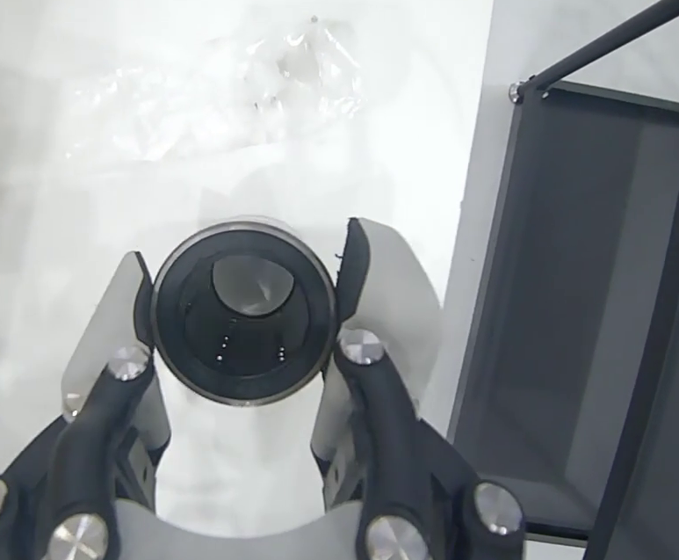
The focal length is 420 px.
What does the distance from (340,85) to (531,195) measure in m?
0.701

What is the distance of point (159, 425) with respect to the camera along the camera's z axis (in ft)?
0.287

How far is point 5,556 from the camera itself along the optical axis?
0.056m

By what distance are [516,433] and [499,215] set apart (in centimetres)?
39.9

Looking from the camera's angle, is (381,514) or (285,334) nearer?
(381,514)

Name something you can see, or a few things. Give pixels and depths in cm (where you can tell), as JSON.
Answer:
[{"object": "crumpled clear plastic bag", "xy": [238, 94]}, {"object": "black cylinder", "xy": [245, 330], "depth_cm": 11.4}]

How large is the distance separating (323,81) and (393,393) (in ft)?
0.448

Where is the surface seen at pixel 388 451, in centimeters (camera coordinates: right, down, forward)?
(0.8, 2.9, 7.4)

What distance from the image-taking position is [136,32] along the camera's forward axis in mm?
158

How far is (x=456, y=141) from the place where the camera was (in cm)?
18.4

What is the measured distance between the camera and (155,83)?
16.2cm

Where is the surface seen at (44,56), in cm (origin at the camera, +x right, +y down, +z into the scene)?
(-12.6, -9.6, 15.4)

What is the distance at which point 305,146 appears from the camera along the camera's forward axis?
175 mm

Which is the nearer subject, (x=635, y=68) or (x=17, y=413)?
(x=17, y=413)

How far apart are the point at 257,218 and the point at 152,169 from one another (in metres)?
0.050

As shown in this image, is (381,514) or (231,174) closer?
(381,514)

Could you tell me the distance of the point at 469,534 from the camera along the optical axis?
0.073m

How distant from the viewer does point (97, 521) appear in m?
0.055
